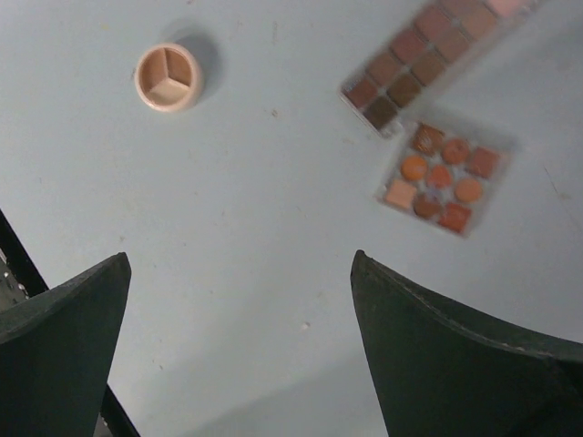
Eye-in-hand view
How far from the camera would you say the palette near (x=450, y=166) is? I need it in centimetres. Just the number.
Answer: 27.9
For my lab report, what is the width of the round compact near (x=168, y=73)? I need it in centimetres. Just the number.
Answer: 5.0
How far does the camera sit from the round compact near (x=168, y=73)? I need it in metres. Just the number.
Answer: 0.289
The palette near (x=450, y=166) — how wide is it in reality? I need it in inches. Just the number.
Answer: 2.8
